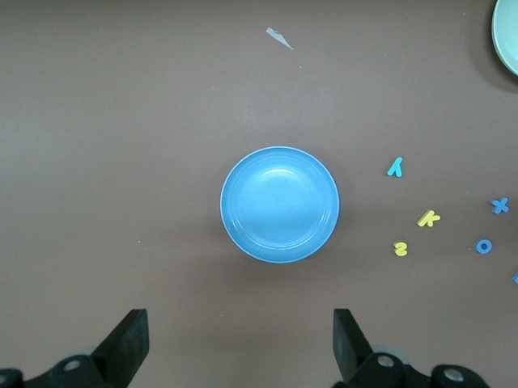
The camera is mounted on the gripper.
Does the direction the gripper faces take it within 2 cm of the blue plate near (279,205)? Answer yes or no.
No

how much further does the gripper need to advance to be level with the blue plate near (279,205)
About 38.1 cm

